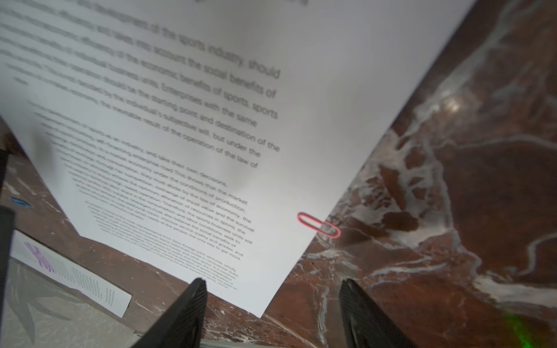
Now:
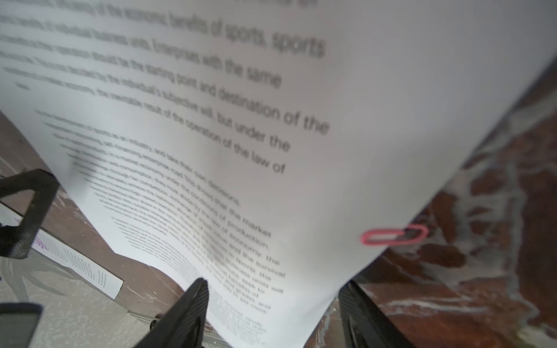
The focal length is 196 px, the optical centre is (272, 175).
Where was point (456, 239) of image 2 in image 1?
[406, 205]
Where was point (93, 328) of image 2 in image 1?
out of view
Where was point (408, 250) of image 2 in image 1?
[375, 220]
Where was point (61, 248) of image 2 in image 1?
[69, 269]
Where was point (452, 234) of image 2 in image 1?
[403, 202]
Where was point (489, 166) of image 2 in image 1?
[412, 146]
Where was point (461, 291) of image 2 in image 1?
[422, 252]
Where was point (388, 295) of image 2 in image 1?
[368, 265]
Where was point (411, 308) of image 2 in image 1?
[389, 275]
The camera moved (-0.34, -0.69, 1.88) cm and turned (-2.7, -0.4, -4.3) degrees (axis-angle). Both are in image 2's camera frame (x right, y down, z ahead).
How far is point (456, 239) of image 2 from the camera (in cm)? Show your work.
Same point in image 1: (406, 205)
Lens distortion: small
Without the rotation = (406, 205) rotated by (2.7, 0.4, 4.3) degrees = (405, 206)
Disparity in x = 405 − 456 = -51 px
Pixels from centre = 405 − 272 = 133 px
Depth = (focal length × move right − pixels from centre × move ahead) ÷ disparity = (196 × (-0.34) − 133 × 1.88) ÷ (-51) = (-66.64 − 250.04) ÷ (-51) = -316.68 ÷ (-51) = 6.2 cm
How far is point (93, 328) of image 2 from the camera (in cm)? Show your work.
Same point in image 1: out of view, so can't triangulate
Depth by eye ≈ 61.8 cm
